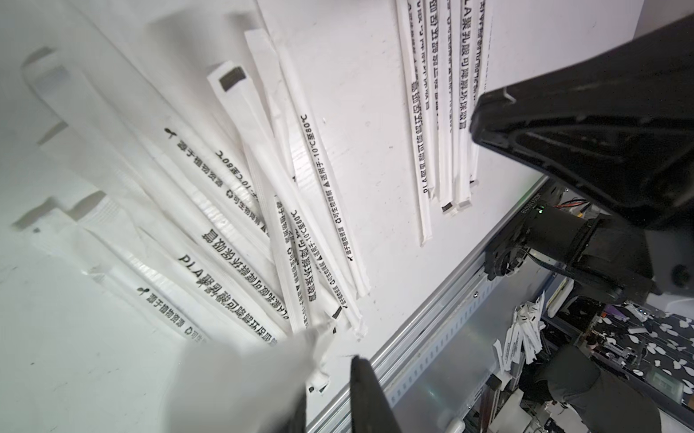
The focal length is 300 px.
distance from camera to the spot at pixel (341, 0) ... 0.147 meters
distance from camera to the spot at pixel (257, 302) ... 0.189 meters
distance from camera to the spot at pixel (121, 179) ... 0.117 meters
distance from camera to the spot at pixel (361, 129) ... 0.189 meters
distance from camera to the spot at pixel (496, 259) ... 0.418 meters
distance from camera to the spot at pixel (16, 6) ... 0.084 meters
